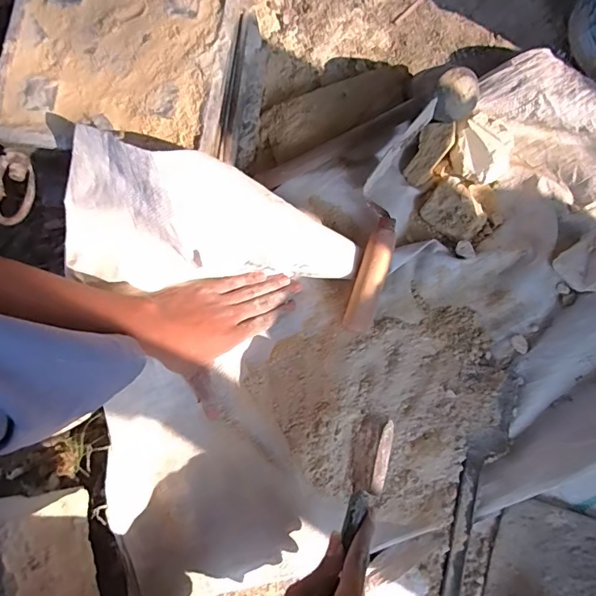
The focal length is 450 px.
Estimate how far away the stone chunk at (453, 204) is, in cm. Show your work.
Edge pixels: (432, 191), (476, 235)
True span ≈ 7.8 cm
Apparent span = √((476 − 432)² + (235 − 191)²) = 62 px
Distance from the camera = focal length × true span ÷ apparent span = 450 × 7.8 ÷ 62 = 56.6 cm
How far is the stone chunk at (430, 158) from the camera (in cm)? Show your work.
Edge pixels: (455, 122), (413, 186)
True span ≈ 9.5 cm
Apparent span = √((455 − 413)² + (186 − 122)²) = 77 px
Distance from the camera = focal length × true span ÷ apparent span = 450 × 9.5 ÷ 77 = 55.5 cm
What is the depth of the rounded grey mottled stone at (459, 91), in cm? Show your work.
Edge pixels: (455, 67), (455, 122)
True span ≈ 6.2 cm
Apparent span = 122 − 67 = 55 px
Distance from the camera = focal length × true span ÷ apparent span = 450 × 6.2 ÷ 55 = 50.7 cm
